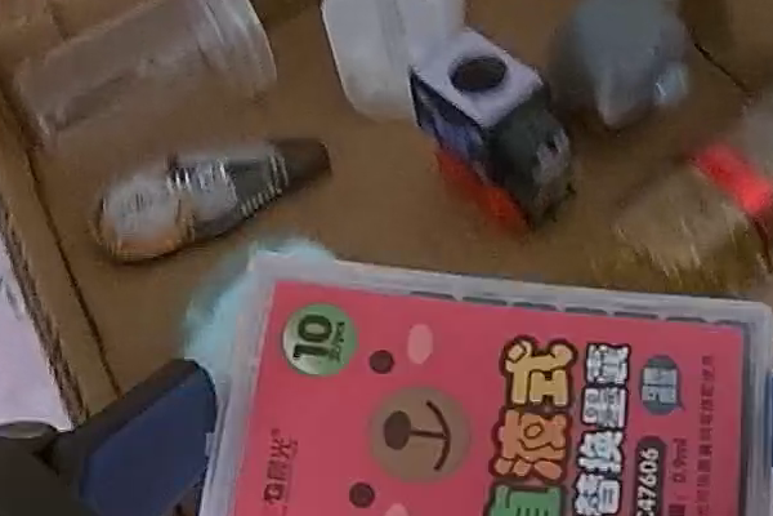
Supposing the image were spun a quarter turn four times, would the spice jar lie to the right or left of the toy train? Right.
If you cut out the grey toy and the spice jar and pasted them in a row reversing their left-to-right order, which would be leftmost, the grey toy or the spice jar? The spice jar.
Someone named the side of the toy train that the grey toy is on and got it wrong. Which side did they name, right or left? Left.
